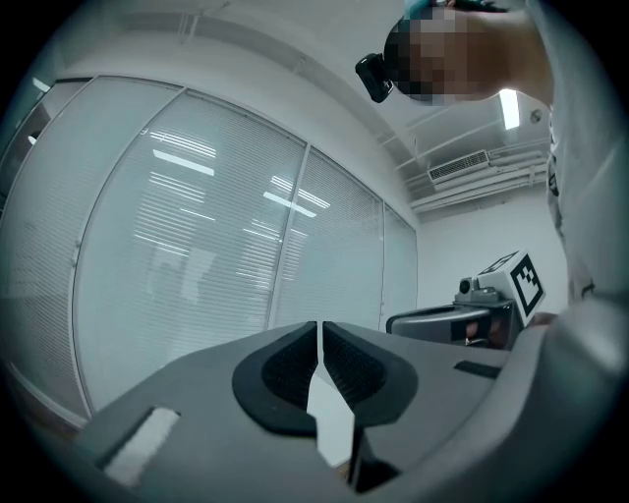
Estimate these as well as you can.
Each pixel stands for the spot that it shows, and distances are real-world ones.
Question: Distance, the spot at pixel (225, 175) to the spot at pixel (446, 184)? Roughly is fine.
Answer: 262 centimeters

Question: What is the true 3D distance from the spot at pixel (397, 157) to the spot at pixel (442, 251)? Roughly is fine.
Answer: 172 centimeters

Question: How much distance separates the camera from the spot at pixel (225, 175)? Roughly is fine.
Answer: 72 centimeters

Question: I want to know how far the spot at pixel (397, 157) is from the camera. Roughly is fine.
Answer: 209 centimeters

